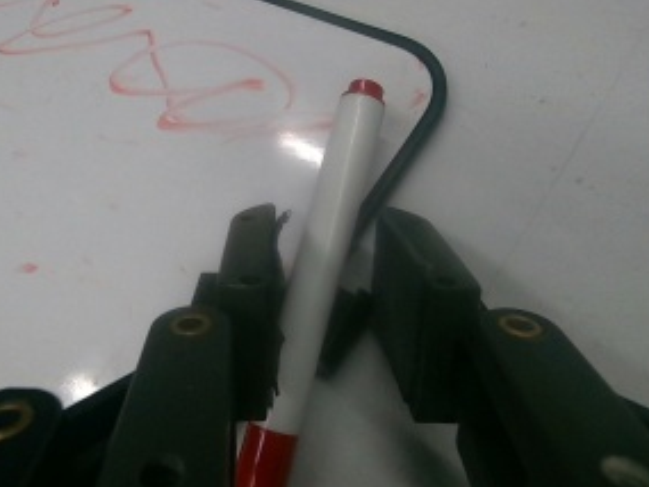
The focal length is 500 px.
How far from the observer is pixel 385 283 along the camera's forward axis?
0.089m

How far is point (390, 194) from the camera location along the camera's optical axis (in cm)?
12.0

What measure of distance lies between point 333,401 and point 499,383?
0.162 feet

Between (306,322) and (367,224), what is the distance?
38mm

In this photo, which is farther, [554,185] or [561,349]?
[554,185]

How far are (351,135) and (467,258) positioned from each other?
39 mm

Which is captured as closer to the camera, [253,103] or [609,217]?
[609,217]

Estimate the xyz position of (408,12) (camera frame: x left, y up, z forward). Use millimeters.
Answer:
(-24, 66, 142)

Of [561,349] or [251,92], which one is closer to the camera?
[561,349]

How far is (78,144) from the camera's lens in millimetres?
141

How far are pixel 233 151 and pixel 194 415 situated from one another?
8.9cm

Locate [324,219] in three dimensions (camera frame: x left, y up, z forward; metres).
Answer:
(0.000, 0.005, 0.093)

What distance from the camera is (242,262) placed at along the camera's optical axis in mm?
80

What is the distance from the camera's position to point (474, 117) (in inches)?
4.92

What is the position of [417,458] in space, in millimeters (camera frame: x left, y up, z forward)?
(-18, -42, 99)

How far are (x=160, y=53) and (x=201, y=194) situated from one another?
5.5cm

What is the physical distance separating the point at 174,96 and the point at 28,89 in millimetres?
55

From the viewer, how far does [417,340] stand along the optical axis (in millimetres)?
75

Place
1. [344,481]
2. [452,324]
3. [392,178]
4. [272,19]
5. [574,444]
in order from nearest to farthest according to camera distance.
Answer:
[574,444] → [452,324] → [344,481] → [392,178] → [272,19]

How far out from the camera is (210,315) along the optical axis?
0.236 ft

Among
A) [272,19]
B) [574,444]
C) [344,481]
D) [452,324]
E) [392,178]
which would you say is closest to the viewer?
[574,444]

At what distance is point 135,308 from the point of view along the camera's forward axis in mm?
118

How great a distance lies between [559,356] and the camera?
2.57 inches
